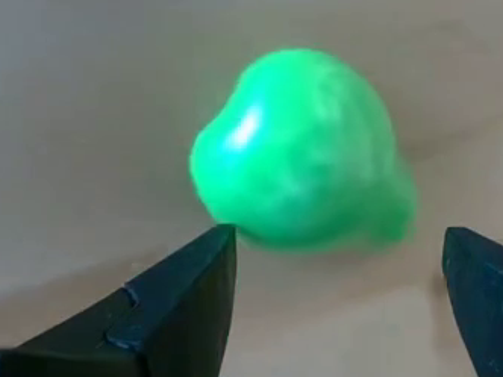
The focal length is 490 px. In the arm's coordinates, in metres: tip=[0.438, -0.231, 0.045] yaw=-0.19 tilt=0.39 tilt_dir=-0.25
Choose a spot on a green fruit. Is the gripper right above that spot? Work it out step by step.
Green fruit: at (300, 177)
Where the gripper would land: (333, 245)
Gap right in the image ≈ -0.009 m
Gap up in the image ≈ 0.019 m
Image right, in the arm's axes = (cos(yaw), sin(yaw)) = (cos(-0.19), sin(-0.19)) = (0.982, -0.189)
Image up, in the arm's axes = (-sin(yaw), cos(yaw)) = (0.189, 0.982)
Move = gap right * image right + gap up * image up = -0.009 * (0.982, -0.189) + 0.019 * (0.189, 0.982) = (-0.005, 0.020) m
Goal = tip + move = (0.438, -0.231) + (-0.005, 0.020) = (0.433, -0.211) m
Length of the move = sqrt((-0.005)^2 + 0.020^2) = 0.021 m
Lined up (within 0.02 m)? 0.021 >= 0.02, so no
